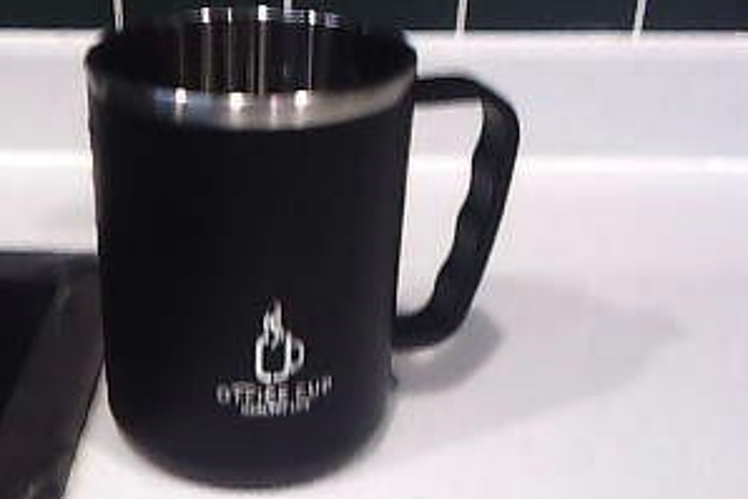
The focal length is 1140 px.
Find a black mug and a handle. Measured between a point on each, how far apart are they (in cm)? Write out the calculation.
Black mug: pixel (252, 126), depth: about 25.9 cm
Handle: pixel (458, 282), depth: about 33.5 cm
Difference in the image plane: about 7.0 cm
Depth difference = 33.5 - 25.9 = 7.6 cm
Distance = sqrt(difference in the image plane^2 + depth difference^2) = sqrt(7.0^2 + 7.6^2) = 10.3 cm
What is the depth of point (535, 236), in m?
0.459
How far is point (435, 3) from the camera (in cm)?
50.7
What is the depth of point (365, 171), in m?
0.275
